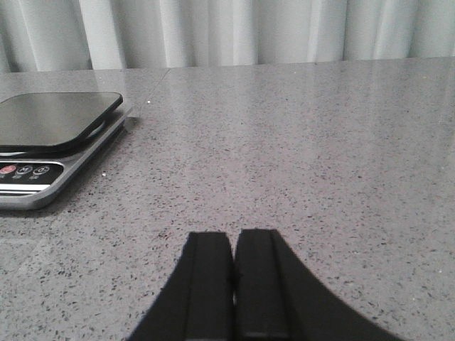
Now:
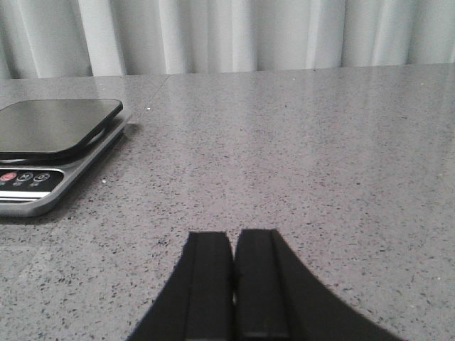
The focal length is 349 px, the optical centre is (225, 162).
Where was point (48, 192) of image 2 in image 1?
[48, 185]
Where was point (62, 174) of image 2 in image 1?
[62, 167]
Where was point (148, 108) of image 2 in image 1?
[149, 101]
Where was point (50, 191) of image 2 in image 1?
[50, 184]
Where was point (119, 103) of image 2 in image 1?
[119, 96]
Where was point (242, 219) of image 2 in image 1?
[243, 213]
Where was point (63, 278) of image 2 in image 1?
[63, 270]
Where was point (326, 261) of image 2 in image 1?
[327, 254]
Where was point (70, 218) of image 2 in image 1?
[70, 211]
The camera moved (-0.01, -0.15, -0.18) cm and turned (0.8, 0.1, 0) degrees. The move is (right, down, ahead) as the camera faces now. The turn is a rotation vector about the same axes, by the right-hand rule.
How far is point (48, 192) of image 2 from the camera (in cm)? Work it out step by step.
In image 1: (48, 185)
Lens distortion: small
With the camera's turn undone = (48, 185) rotated by (-0.8, -0.1, 0) degrees = (47, 190)
Parallax in y = 190 - 192 = -2 px, too small to triangulate
Depth by eye ≈ 27.1 cm
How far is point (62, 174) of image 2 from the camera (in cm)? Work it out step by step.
In image 1: (62, 167)
Lens distortion: small
With the camera's turn undone = (62, 167) rotated by (-0.8, -0.1, 0) degrees = (61, 172)
Parallax in y = 172 - 174 = -2 px, too small to triangulate
Depth by eye ≈ 29.5 cm
